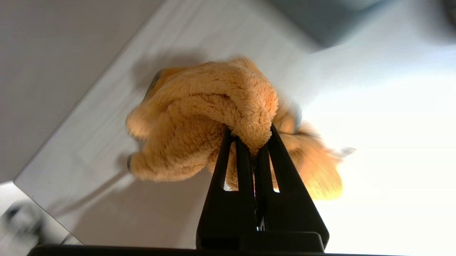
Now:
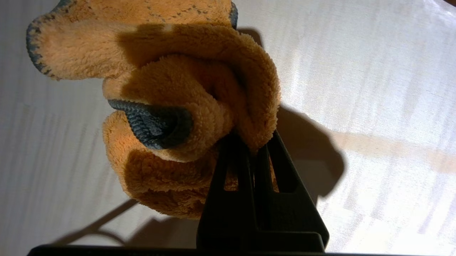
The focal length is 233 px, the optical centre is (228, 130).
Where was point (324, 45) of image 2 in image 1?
out of view
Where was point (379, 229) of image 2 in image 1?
out of view
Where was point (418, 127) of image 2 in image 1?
out of view
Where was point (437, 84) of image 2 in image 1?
out of view
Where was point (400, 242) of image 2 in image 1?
out of view
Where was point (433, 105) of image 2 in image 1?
out of view
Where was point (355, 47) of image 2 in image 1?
out of view
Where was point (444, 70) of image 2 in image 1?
out of view
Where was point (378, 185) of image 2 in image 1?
out of view
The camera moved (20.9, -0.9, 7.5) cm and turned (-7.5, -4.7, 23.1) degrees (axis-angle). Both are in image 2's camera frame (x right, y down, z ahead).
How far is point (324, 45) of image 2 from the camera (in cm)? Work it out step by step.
In image 1: out of view, so can't triangulate
Estimated depth ≈ 14.1 cm
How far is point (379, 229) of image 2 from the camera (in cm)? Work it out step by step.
In image 1: out of view, so can't triangulate
Estimated depth ≈ 16.0 cm
